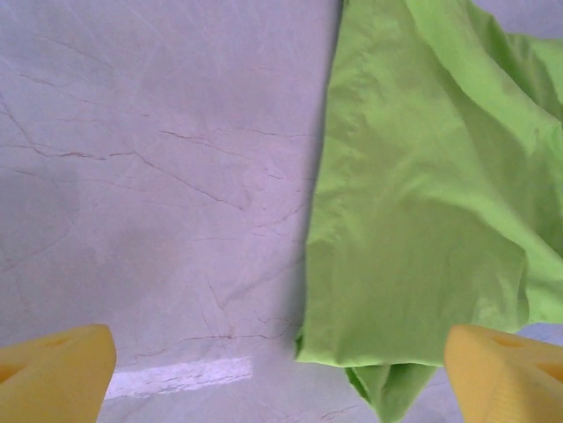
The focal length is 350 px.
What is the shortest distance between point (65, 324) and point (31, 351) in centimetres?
7.3

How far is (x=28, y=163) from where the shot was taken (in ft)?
0.421

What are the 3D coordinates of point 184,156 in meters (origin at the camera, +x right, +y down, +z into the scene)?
(-0.043, -0.026, 0.162)

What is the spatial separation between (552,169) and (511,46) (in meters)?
0.124

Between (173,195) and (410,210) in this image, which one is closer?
(173,195)

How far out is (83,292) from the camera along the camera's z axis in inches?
5.54

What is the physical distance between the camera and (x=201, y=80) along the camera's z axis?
0.165m

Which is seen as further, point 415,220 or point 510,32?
point 510,32

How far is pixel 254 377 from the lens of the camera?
0.624 ft

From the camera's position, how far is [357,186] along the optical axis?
21.7 centimetres

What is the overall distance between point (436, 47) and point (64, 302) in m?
0.280

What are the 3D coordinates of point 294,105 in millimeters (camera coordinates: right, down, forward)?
(10, -61, 197)

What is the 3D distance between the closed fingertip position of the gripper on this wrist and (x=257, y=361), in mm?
109

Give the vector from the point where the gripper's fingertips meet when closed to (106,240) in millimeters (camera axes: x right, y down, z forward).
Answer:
(-73, -24, 52)

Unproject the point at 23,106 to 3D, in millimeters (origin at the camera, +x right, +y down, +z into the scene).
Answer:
(-94, -39, 127)

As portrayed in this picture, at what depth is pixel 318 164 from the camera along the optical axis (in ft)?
0.685

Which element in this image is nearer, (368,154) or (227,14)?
(227,14)

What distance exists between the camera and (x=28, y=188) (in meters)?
0.129

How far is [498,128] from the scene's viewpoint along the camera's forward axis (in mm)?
294

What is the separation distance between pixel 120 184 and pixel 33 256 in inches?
1.66

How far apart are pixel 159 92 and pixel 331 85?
10.5 cm

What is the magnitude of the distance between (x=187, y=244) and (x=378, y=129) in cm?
14.2

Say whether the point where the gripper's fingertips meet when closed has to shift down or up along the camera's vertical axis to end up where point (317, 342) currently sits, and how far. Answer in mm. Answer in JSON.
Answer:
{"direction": "down", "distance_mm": 38}

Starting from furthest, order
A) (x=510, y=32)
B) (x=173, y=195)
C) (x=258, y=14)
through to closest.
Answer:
(x=510, y=32) → (x=258, y=14) → (x=173, y=195)

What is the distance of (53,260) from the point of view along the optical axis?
0.441 ft

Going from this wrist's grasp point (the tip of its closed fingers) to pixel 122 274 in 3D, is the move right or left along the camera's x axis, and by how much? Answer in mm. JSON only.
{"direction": "left", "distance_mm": 67}

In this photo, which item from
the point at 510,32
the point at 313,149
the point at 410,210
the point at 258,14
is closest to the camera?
the point at 258,14
